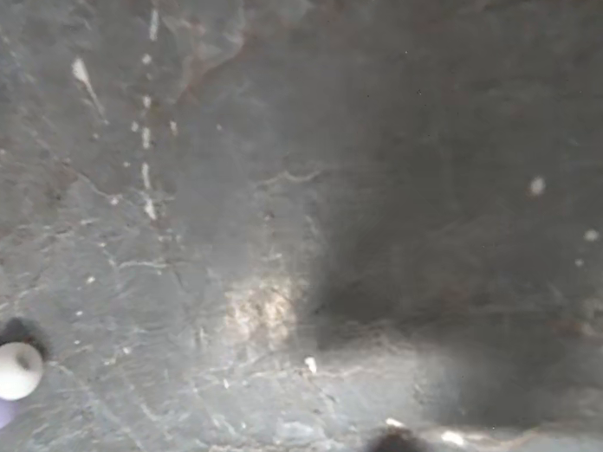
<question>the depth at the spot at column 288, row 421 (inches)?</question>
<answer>Roughly 4.9 in from the viewpoint.</answer>
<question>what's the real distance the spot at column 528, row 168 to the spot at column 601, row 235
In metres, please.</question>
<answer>Roughly 0.016 m.</answer>
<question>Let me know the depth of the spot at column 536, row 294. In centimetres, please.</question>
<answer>I'd say 10.2 cm.</answer>
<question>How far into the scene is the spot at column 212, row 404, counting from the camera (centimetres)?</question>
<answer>I'd say 13.0 cm.</answer>
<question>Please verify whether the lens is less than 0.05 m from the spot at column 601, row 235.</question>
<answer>No.</answer>
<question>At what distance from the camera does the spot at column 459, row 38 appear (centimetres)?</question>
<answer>It's roughly 9.2 cm from the lens.</answer>
